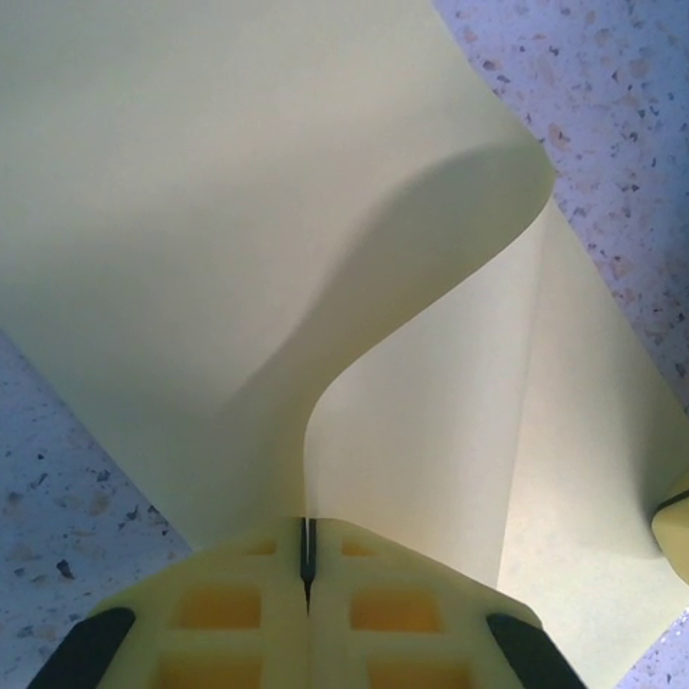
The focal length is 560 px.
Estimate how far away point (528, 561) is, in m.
0.114
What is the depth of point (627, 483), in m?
0.118
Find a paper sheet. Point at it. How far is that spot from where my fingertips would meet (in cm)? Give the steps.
Where the fingertips would meet: at (310, 549), depth: about 9.3 cm
Paper sheet: at (198, 204), depth: about 9.6 cm
Forward = object depth - fingertip depth = 9.6 - 9.3 = 0.3 cm
Right of the fingertips: about -1.9 cm
Down from the fingertips: about -5.8 cm
Total distance = sqrt(forward^2 + right^2 + down^2) = sqrt(0.3^2 + (-1.9)^2 + (-5.8)^2) = 6.1 cm
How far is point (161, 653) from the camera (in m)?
0.057
